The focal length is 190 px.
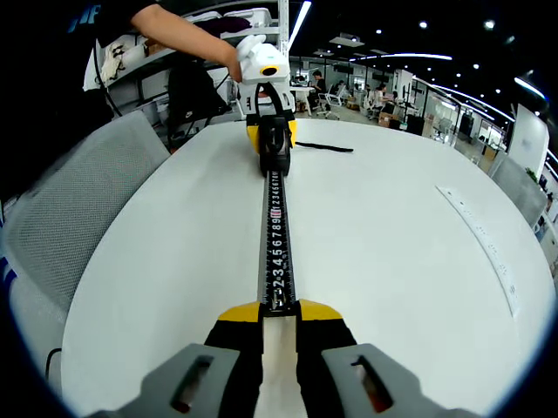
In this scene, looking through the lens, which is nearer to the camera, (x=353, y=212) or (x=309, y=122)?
(x=353, y=212)

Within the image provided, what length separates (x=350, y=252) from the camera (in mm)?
172

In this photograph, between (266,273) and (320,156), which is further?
(320,156)

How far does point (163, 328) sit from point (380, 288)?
0.631 feet

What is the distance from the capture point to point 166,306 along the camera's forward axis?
0.411ft

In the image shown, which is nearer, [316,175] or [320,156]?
[316,175]

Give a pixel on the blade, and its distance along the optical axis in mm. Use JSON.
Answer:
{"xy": [277, 244], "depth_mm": 162}

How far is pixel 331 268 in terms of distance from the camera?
6.26 inches

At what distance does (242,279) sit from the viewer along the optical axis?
0.151 m

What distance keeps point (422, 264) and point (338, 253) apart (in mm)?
100

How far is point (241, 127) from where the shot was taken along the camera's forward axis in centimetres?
51.4

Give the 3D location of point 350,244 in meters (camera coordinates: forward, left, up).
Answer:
(0.180, -0.070, -0.030)

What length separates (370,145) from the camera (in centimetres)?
40.7

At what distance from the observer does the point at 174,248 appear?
0.573ft

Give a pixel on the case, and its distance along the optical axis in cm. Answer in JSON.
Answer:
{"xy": [274, 144], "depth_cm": 24.3}

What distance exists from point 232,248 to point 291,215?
0.077 metres

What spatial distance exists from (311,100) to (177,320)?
5.034 m

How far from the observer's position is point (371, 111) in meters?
4.101

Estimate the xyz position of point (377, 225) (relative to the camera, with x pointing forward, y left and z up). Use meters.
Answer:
(0.199, -0.113, -0.011)
